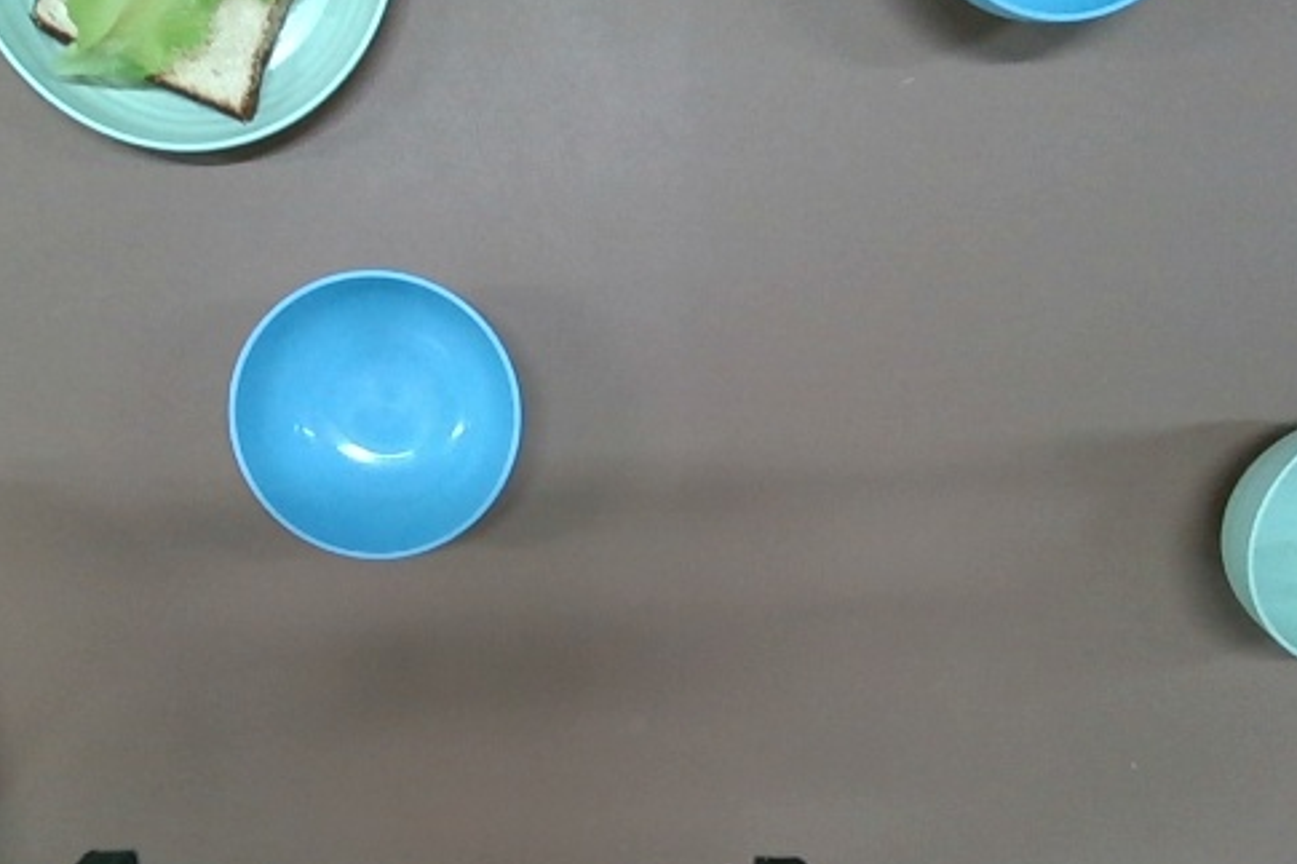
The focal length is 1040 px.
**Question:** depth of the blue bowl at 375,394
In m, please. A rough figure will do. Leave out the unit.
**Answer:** 0.51

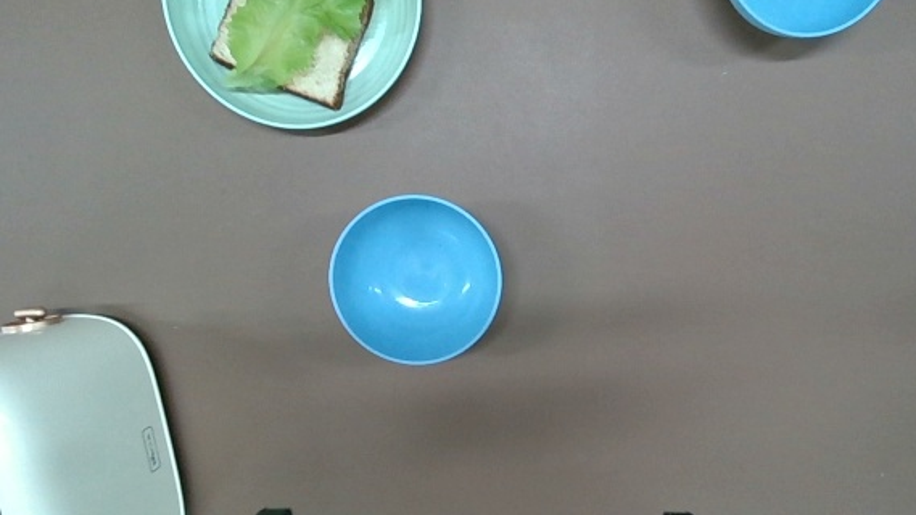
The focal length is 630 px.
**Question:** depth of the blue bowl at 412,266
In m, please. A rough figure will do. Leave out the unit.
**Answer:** 0.52

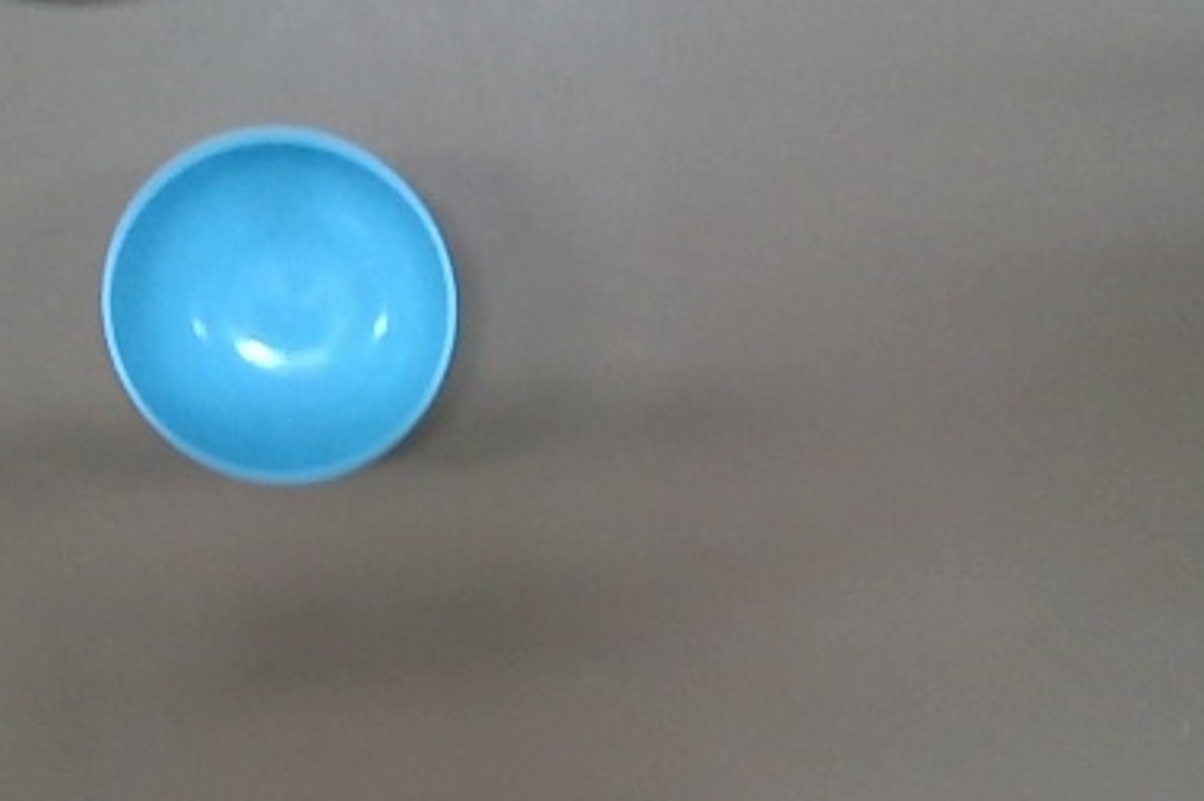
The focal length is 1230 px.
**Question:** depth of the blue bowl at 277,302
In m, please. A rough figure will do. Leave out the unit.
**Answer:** 0.50

